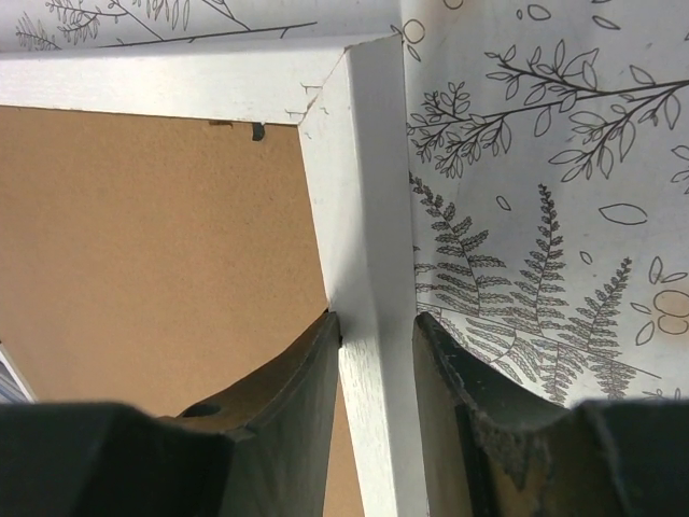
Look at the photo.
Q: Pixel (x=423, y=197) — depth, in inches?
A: 5.4
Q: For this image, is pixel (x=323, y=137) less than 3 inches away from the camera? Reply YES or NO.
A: NO
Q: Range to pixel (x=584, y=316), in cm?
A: 12.6
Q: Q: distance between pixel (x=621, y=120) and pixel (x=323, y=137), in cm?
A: 7.0
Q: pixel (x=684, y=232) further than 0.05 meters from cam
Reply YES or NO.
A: YES
